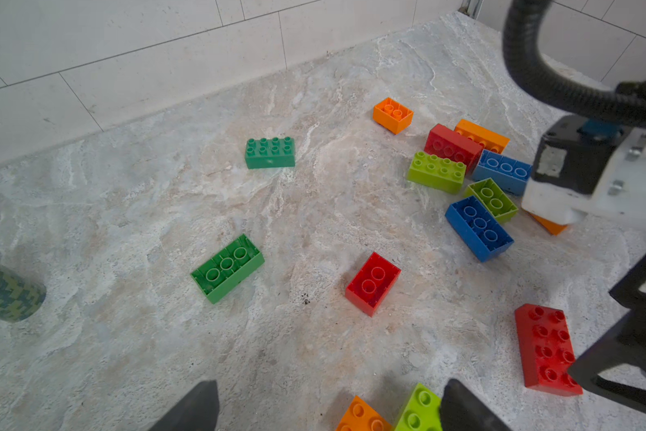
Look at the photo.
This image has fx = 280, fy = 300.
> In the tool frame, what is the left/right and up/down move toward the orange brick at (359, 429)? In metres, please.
0.022 m right, 0.122 m down
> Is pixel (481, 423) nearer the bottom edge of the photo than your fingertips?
Yes
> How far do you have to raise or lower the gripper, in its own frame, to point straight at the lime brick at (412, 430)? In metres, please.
0.104 m down
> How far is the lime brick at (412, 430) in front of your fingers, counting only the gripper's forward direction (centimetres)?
Approximately 4.5 cm
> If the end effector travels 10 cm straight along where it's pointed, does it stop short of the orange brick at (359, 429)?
No
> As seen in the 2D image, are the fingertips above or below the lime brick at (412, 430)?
Above
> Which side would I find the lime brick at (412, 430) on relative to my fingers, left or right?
Right
